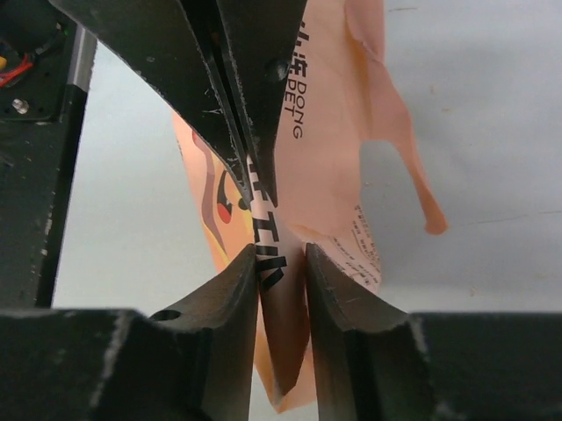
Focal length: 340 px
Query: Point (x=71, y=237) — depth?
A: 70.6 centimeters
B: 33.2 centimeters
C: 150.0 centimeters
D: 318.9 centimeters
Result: B
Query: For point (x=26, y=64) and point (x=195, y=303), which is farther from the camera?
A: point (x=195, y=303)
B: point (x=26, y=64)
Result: B
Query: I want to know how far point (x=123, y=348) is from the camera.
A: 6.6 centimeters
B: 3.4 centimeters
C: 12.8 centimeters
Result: B
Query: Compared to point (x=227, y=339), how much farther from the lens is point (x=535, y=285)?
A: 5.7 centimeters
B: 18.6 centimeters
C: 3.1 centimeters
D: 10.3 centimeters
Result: B
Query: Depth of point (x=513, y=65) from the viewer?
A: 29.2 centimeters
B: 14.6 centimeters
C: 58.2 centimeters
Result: A
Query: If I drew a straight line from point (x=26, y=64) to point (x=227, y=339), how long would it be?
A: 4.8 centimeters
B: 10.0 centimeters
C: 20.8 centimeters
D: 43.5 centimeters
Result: D
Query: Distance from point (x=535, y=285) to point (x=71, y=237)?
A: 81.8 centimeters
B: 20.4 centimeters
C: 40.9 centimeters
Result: C
